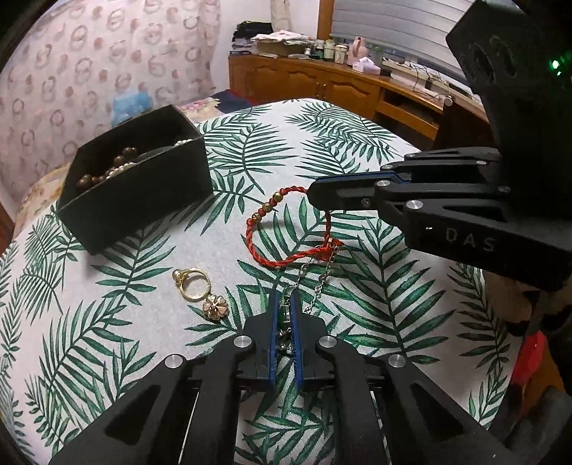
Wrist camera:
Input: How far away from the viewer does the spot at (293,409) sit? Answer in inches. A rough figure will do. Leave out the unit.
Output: 4
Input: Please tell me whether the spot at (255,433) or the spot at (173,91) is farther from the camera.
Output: spot at (173,91)
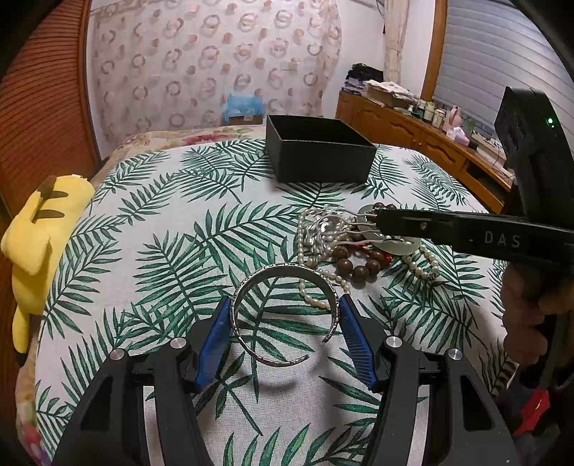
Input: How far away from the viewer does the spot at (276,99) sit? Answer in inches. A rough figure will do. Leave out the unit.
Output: 73
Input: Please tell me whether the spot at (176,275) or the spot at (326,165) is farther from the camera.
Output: spot at (326,165)
